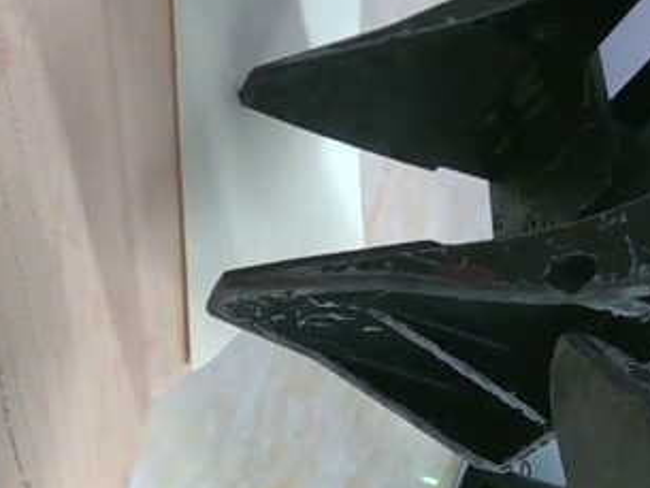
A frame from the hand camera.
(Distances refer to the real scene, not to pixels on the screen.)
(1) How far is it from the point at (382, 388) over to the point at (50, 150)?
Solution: 9.3 cm
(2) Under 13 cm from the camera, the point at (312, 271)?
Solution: no
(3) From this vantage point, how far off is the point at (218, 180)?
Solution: 25.2 cm
